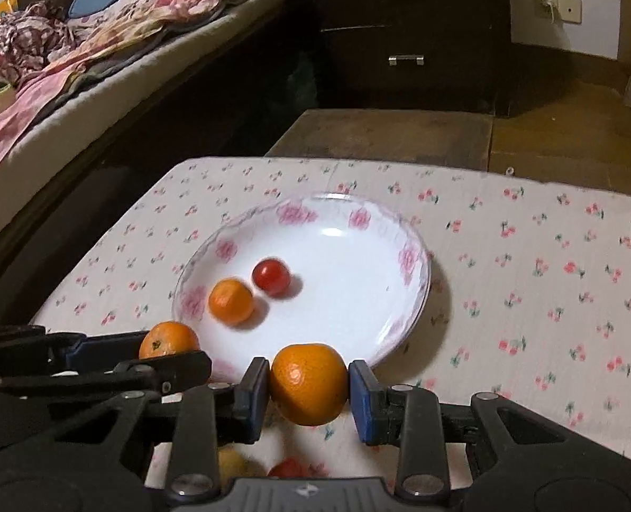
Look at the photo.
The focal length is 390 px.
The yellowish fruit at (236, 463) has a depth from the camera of 19.8 cm.
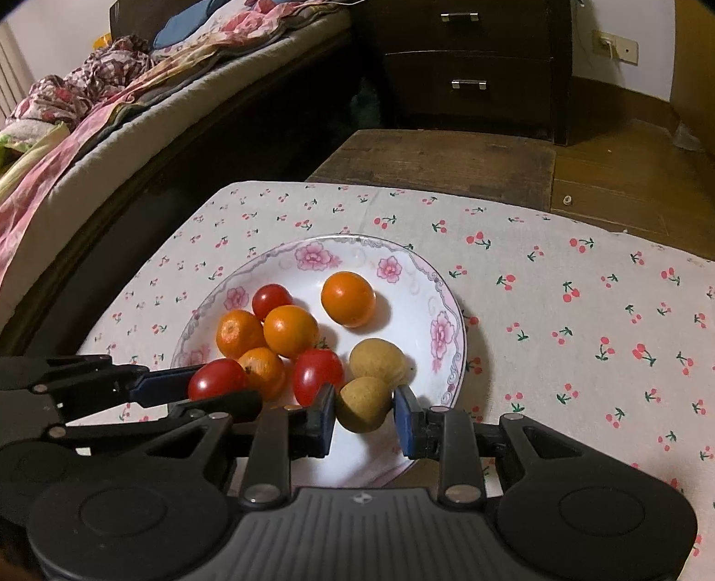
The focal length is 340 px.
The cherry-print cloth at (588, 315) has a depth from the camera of 18.7 cm.
